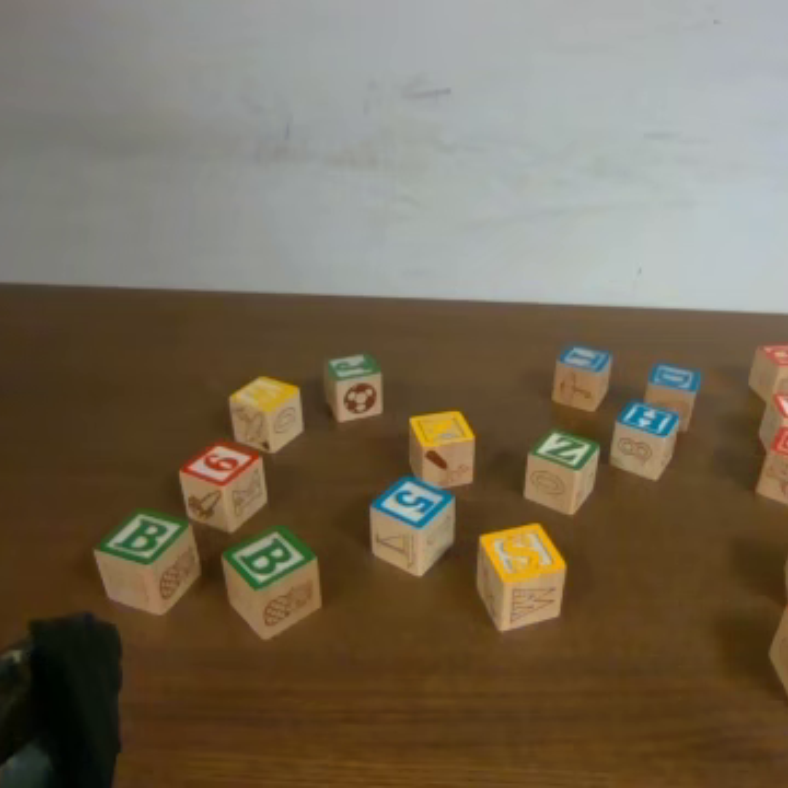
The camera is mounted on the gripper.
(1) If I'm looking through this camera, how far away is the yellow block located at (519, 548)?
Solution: 12.3 inches
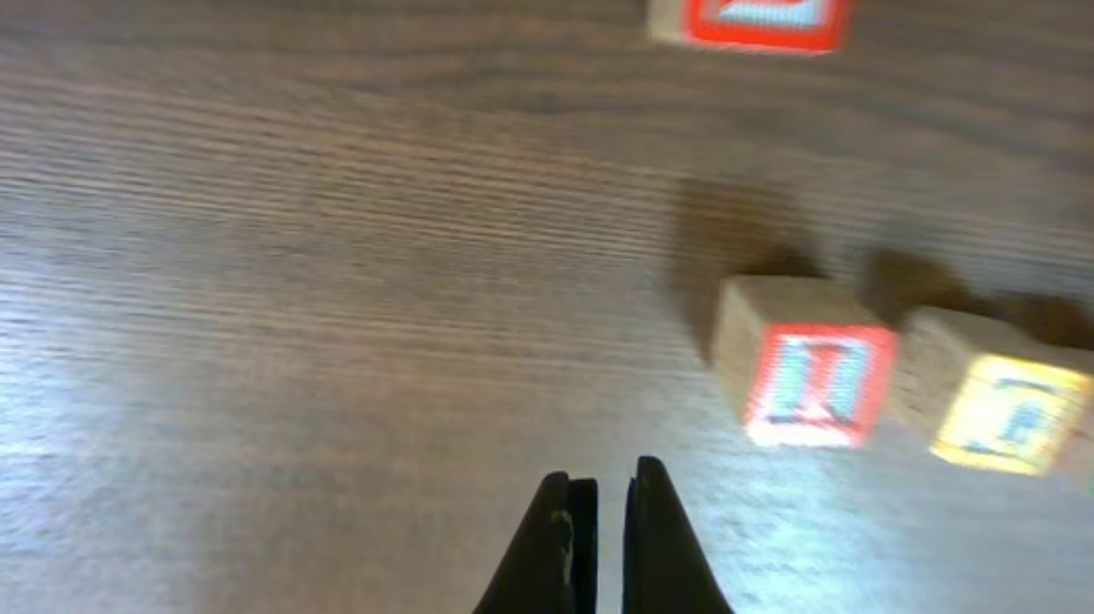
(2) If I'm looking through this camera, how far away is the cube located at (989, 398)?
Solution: 6.3 inches
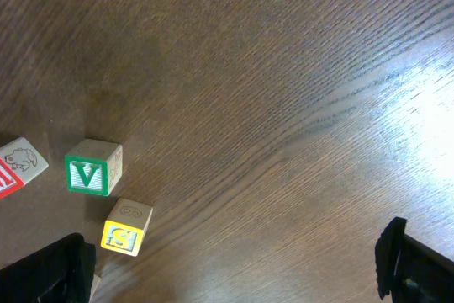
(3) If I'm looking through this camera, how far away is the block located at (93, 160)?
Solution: 7.4 inches
